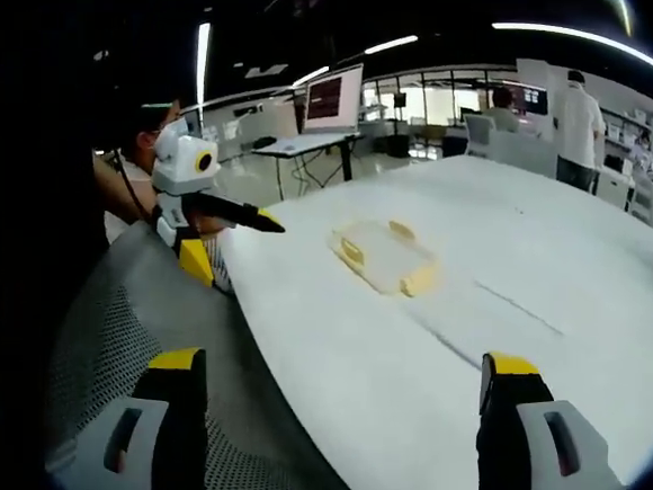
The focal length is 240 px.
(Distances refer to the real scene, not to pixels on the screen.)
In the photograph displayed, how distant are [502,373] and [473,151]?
2667 millimetres

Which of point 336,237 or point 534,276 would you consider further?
point 336,237

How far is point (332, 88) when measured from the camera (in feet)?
2.413

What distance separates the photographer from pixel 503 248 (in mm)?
324

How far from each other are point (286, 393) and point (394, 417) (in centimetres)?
10.1

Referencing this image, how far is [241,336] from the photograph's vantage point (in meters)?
0.276

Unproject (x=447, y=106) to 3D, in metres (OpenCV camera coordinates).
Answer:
(2.596, -3.064, 4.102)

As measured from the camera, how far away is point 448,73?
3809 mm

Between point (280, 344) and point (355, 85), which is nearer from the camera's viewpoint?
point (280, 344)

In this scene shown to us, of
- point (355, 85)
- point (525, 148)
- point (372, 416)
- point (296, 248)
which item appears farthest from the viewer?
point (525, 148)

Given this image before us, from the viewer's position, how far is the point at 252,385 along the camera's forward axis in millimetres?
212

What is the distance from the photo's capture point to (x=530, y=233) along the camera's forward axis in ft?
1.130

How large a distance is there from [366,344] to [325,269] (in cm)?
14.7

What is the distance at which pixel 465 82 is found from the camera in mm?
3656

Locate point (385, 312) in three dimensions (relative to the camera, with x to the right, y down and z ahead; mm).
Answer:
(68, 78, 263)

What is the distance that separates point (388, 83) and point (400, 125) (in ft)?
4.075

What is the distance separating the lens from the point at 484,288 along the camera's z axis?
25.9 centimetres

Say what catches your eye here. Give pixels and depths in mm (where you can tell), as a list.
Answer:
- monitor (334,98): 736 mm
- clear plastic food container (384,256)
